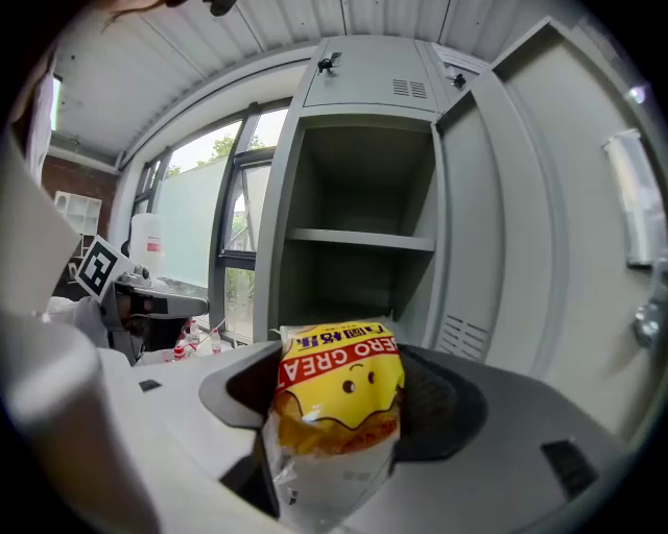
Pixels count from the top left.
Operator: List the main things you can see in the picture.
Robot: There is a yellow and red food package, a grey metal locker with an open door, gripper jaws, large windows, a black and white square marker and some bottles.
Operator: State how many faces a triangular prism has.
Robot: A triangular prism has five faces.
Operator: How far does the open grey locker at (x=359, y=241) sit from the point at (x=479, y=224)?
Robot: 180 mm
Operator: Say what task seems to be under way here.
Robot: Putting a packaged snack into a locker
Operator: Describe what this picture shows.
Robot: A gripper holds a brightly coloured food package in front of an open grey metal locker with a shelf inside, next to tall windows.
